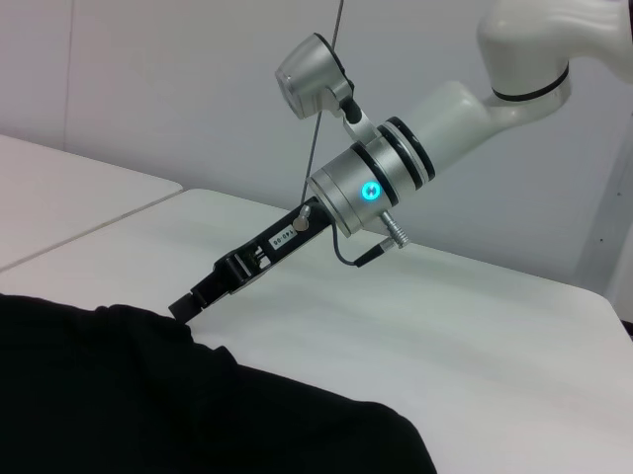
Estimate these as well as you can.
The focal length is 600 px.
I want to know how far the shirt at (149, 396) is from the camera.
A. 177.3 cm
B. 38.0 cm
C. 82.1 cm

B. 38.0 cm

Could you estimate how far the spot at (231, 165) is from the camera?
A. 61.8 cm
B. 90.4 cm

B. 90.4 cm

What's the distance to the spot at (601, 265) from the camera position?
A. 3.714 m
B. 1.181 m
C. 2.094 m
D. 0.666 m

C. 2.094 m

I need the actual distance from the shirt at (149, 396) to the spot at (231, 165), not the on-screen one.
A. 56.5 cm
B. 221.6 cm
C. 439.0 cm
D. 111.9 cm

A. 56.5 cm

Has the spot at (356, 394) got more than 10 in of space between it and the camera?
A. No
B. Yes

B. Yes

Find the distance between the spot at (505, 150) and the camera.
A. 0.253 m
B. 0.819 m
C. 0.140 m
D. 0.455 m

B. 0.819 m

